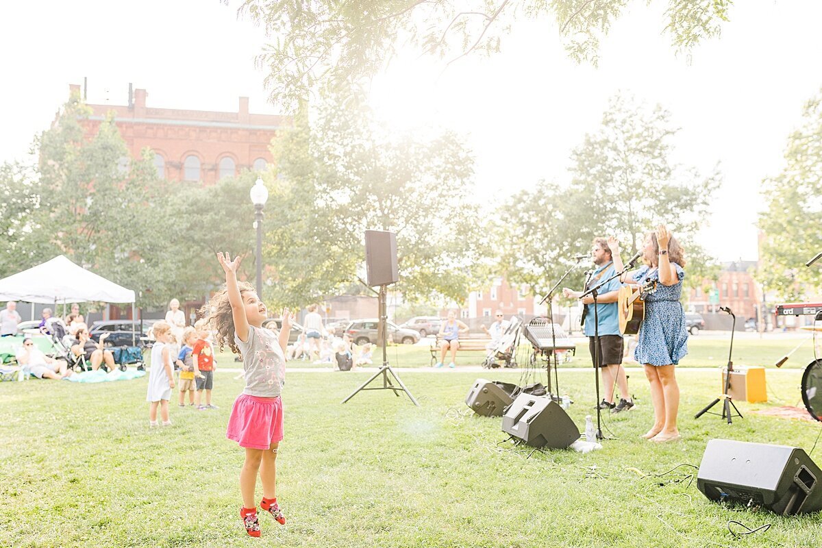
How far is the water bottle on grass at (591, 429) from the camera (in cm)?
589.5
